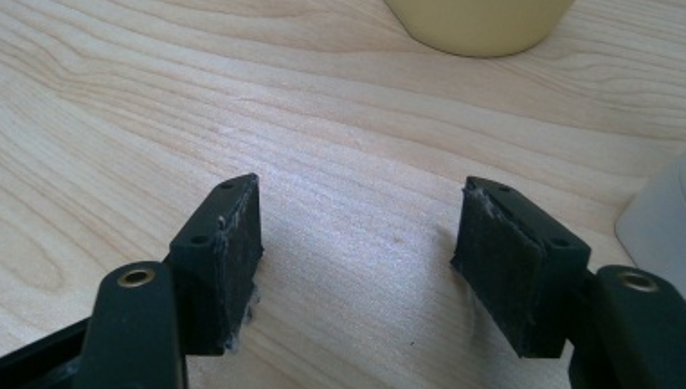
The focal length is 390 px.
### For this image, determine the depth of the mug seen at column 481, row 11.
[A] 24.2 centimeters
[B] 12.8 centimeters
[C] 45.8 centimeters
[B] 12.8 centimeters

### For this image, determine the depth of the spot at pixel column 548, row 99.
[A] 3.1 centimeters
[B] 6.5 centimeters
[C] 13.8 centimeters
[C] 13.8 centimeters

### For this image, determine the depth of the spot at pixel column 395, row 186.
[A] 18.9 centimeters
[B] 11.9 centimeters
[B] 11.9 centimeters

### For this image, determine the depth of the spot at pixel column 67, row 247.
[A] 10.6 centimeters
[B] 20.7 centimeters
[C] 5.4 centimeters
[A] 10.6 centimeters

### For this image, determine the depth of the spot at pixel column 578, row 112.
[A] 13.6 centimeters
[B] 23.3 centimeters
[A] 13.6 centimeters

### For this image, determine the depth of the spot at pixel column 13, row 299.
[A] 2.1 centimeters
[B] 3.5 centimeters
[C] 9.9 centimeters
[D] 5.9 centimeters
[C] 9.9 centimeters

